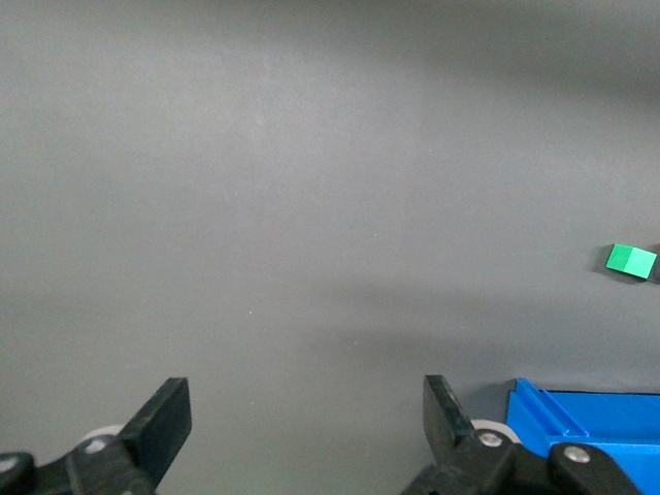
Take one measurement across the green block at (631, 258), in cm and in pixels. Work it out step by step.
Physical span ≈ 3.7 cm
Endpoints: (627, 273), (635, 248)
Span in pixels = sqrt((635 - 627)^2 + (273 - 248)^2) = 26 px
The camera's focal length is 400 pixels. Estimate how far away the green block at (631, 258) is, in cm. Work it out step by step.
Depth = focal length * physical span / span in pixels = 400 * 3.7 / 26 = 56.9 cm
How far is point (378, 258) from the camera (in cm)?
56.6
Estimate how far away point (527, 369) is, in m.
0.592
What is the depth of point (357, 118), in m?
0.535
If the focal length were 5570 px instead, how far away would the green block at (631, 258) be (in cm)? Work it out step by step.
Depth = focal length * physical span / span in pixels = 5570 * 3.7 / 26 = 792.7 cm
